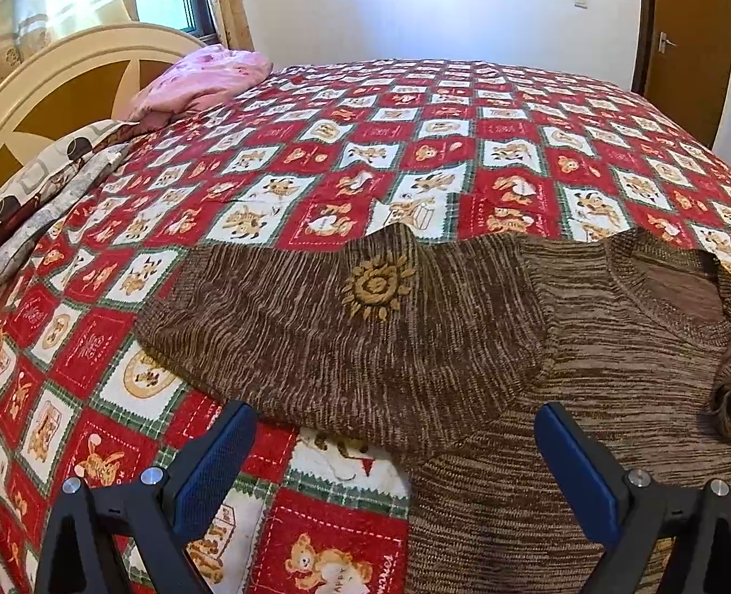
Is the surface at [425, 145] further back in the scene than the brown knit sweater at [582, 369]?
Yes.
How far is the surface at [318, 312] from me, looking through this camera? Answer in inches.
9.1 inches.
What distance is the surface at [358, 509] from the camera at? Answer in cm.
14.0 centimeters.
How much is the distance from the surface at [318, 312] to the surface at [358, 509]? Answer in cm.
13.3 centimeters.
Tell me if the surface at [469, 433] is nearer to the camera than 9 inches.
Yes.
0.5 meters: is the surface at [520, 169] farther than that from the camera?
No.
